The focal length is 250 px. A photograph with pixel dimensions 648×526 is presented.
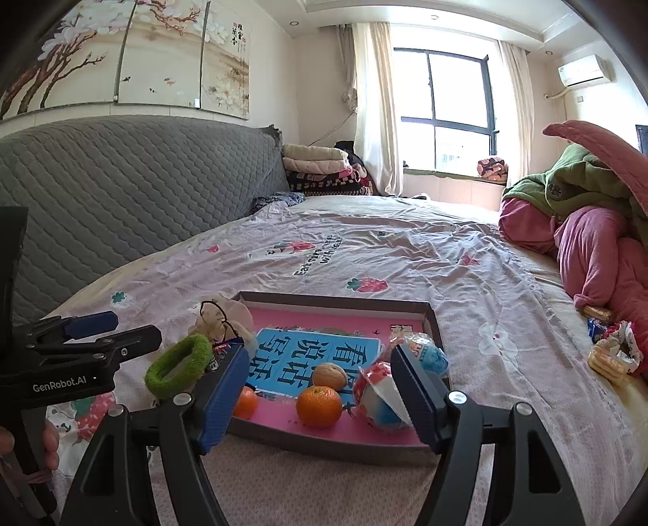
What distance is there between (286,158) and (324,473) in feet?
6.555

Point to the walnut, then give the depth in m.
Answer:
[329, 376], 0.222 m

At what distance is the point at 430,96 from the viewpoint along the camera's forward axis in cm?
244.2

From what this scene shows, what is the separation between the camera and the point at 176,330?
33.8cm

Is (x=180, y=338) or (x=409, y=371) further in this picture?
(x=180, y=338)

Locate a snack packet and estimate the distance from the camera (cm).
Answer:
(380, 398), 17.3 cm

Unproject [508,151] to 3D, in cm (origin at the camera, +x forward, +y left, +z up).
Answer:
(198.7, -219.3, 155.2)

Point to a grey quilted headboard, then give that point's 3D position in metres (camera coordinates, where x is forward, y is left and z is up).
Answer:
[122,182], at (0.582, 0.670, 0.338)

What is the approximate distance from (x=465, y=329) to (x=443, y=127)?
348.1cm

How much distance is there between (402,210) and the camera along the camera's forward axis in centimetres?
115.9

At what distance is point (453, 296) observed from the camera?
15.72 inches

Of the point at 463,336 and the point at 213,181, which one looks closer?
the point at 463,336

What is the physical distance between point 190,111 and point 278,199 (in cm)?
79.5

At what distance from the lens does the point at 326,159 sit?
1758 mm

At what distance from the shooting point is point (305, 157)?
5.799 feet

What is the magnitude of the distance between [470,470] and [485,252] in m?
0.667

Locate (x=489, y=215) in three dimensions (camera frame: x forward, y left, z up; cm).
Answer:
(106.8, -89.5, 35.9)

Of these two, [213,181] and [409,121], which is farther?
[409,121]

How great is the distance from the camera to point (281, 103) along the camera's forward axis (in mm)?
2029

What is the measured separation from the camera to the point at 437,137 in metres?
2.690
